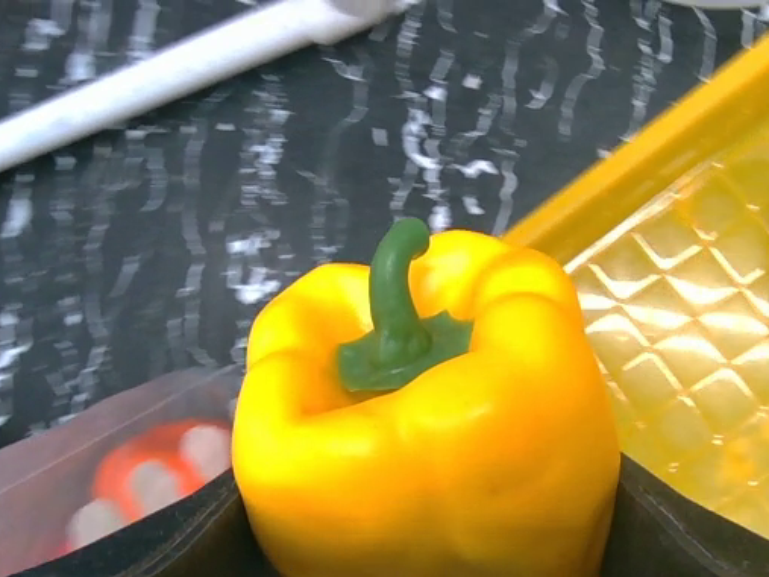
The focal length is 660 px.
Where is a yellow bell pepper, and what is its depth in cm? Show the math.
Location: (426, 431)
Edges: (245, 501), (609, 400)
Size in pixels = √((609 − 245)² + (501 − 400)²) = 378 px
Real size ≈ 6.3 cm
Depth = focal length × real size / size in pixels = 660 × 6.3 / 378 = 11.0 cm
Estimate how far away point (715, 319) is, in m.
0.322
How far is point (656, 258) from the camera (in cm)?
32.9
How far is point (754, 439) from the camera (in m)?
0.317
